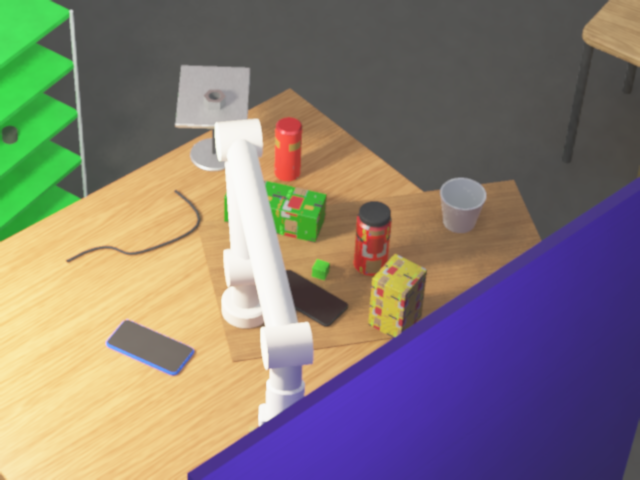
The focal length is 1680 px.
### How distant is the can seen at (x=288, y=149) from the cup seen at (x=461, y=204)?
It's about 0.36 m.

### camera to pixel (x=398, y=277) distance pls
Maybe 3.06 m.

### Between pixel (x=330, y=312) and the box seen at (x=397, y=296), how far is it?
Just about 0.17 m.

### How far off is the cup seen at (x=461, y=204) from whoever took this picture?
3.36 m or so.

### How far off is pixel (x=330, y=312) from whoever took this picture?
It's 3.15 m away.

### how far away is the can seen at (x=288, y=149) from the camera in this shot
Looks like 3.35 m.

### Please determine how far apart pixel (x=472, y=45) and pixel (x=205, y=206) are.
It comes to 2.00 m.

